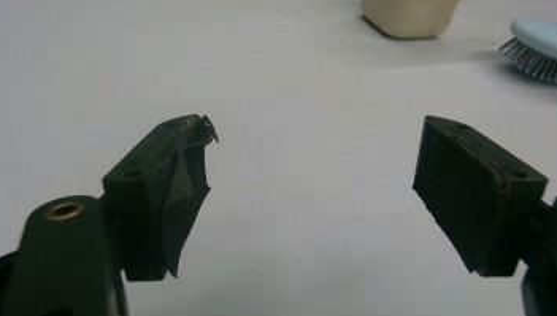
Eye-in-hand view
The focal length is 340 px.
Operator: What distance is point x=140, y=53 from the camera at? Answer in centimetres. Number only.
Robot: 27.3
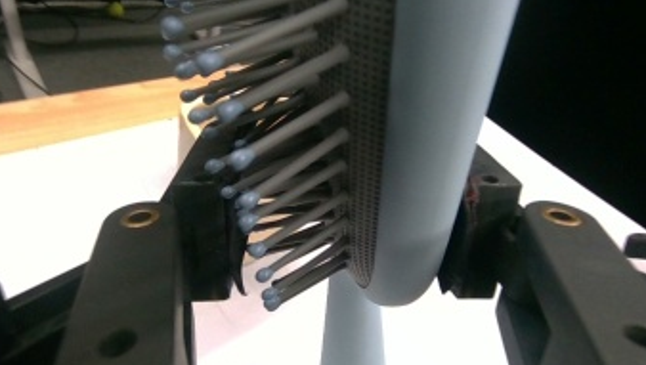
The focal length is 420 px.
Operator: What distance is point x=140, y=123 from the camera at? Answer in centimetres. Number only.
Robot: 42.9
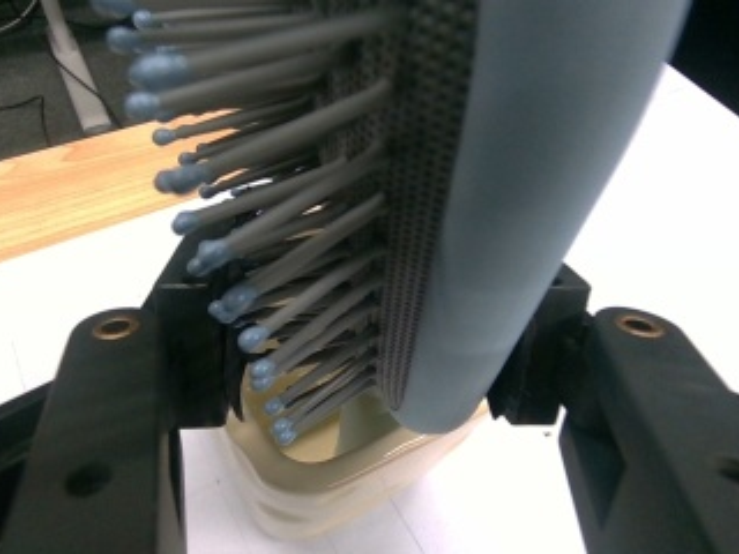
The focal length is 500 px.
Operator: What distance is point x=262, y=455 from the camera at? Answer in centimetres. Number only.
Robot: 11.2
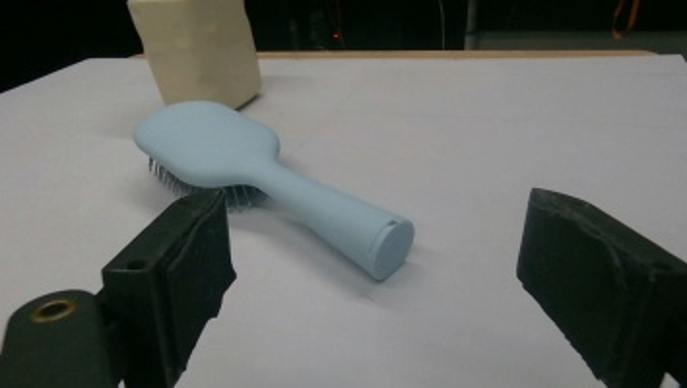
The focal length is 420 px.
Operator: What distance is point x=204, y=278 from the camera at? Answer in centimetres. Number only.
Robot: 8.6
